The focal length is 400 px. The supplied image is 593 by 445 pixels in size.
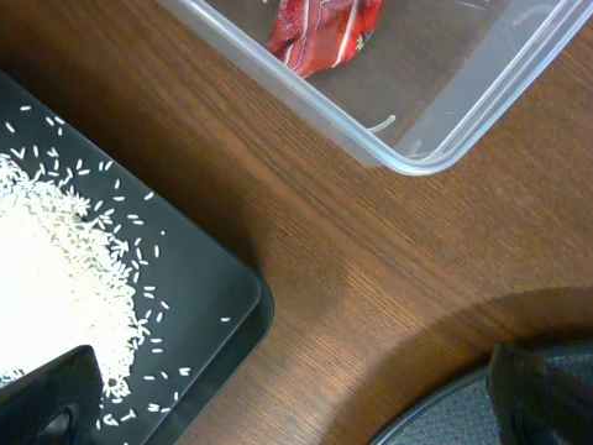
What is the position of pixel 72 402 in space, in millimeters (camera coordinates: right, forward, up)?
(-47, 83, -38)

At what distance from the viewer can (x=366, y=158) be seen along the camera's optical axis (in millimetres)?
244

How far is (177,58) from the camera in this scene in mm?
243

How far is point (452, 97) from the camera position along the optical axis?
0.803ft

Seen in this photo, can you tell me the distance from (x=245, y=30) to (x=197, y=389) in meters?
0.221

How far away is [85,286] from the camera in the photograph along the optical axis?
241 mm

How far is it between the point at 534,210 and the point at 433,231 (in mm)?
66

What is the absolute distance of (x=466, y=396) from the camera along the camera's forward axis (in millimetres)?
248

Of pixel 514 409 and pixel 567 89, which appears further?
pixel 567 89

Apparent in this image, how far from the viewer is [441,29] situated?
9.65 inches

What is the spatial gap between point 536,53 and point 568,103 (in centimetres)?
12.9

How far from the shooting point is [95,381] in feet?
0.310

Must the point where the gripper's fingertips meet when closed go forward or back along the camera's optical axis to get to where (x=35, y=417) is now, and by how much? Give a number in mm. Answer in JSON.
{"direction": "back", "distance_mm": 23}

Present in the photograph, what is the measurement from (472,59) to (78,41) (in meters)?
0.242

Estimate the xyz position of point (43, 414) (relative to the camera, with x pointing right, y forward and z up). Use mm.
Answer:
(-48, 75, -36)

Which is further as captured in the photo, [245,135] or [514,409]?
[245,135]

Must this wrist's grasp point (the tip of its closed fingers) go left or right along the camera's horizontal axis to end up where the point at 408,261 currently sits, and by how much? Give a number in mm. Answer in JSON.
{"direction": "right", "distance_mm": 70}

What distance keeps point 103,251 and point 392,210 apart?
0.581 feet

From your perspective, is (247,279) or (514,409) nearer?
(514,409)

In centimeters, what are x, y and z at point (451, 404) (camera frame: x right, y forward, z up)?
(9.7, 24.9, -11.4)

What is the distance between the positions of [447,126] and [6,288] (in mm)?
285

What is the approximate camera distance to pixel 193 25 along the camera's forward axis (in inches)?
9.51

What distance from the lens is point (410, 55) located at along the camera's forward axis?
24.5 centimetres

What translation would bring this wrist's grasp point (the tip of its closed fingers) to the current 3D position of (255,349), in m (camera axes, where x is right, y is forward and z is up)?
(-0.024, 0.144, -0.041)

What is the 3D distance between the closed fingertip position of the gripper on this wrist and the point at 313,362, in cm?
16.5
